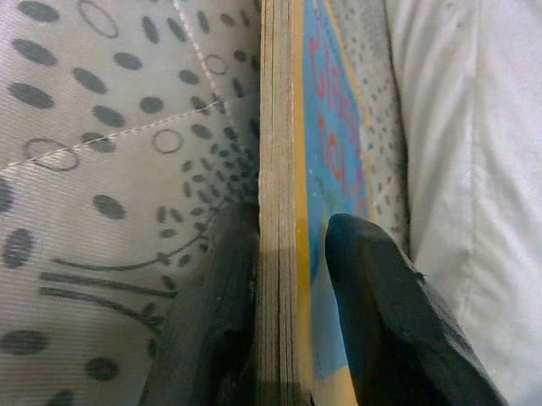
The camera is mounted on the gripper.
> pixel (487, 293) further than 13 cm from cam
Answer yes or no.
Yes.
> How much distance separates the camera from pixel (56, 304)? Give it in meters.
That's 0.070 m.
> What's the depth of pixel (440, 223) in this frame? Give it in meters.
It's roughly 0.266 m from the lens.
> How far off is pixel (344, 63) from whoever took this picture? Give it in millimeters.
Estimated at 223 mm.
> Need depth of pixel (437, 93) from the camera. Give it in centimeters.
Estimated at 31.1 cm.
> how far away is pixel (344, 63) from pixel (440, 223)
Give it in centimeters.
About 14.3 cm, straight-line.
